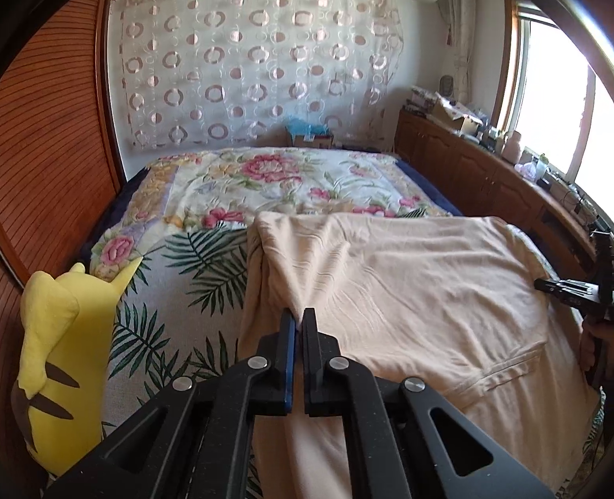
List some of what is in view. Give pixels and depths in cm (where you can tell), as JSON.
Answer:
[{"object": "floral quilt", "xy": [274, 177], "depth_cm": 91.9}, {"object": "cream garment", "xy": [415, 291], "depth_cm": 21.1}, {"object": "yellow plush toy", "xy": [61, 346]}, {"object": "wooden wardrobe", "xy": [50, 150]}]

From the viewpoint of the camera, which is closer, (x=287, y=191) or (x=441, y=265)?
(x=441, y=265)

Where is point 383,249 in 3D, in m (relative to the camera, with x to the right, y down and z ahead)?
(0.081, 0.000, 0.248)

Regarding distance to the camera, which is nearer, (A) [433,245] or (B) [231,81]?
(A) [433,245]

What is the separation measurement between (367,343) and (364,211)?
0.670 metres

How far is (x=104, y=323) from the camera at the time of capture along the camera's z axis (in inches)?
10.41

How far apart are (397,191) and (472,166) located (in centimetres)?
75.2

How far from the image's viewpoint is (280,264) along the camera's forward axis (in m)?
0.162

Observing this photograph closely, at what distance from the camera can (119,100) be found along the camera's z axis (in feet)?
3.686

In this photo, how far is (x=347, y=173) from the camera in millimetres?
1038

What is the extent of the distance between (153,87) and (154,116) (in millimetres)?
237

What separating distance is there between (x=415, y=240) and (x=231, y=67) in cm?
171.9

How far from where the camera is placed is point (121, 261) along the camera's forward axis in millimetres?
443

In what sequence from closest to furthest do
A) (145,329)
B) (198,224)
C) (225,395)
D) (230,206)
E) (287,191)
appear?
(225,395) → (145,329) → (198,224) → (230,206) → (287,191)

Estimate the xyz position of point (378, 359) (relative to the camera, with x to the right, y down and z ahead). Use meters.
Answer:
(0.050, 0.076, 0.152)

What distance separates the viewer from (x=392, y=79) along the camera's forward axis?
1513 millimetres

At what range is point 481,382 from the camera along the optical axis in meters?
0.133

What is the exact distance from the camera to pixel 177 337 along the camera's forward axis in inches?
6.44
